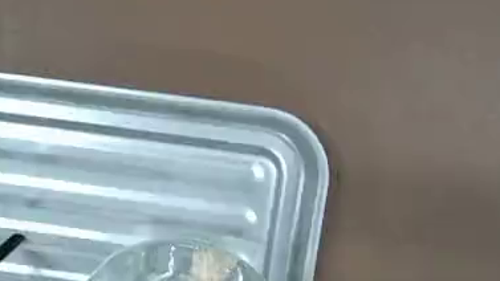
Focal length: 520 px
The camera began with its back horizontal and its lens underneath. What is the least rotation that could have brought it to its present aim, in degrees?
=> Approx. 4 deg
